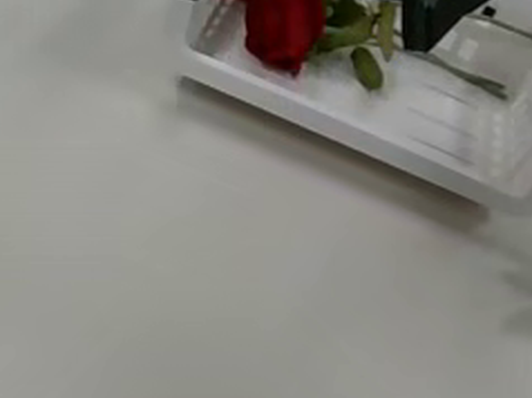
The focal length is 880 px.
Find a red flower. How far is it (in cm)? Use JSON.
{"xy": [282, 23], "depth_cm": 79.6}
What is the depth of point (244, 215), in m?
0.685
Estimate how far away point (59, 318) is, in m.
0.561
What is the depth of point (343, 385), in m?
0.598
